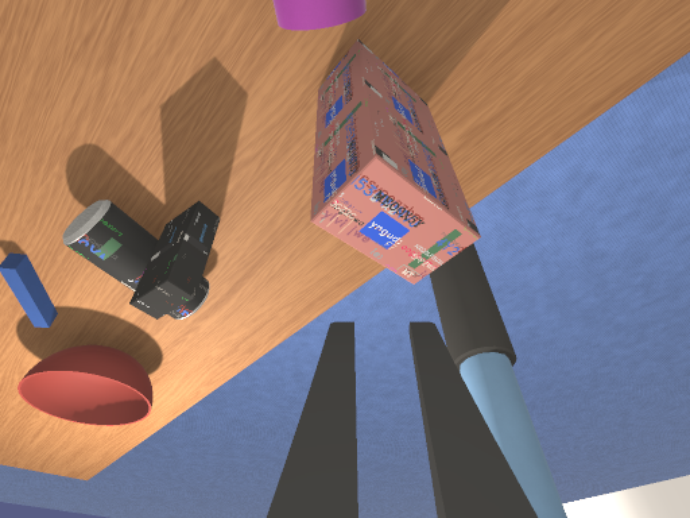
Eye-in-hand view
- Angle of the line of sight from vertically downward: 45 degrees
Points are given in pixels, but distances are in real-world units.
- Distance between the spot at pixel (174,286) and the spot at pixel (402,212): 203 millimeters
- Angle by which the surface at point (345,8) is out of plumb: 56 degrees
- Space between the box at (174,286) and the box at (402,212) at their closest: 155 millimeters
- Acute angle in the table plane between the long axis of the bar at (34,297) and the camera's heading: 12 degrees
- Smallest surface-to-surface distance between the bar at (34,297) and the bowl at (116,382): 38 millimeters
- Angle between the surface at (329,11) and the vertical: 77 degrees
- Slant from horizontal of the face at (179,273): 90 degrees
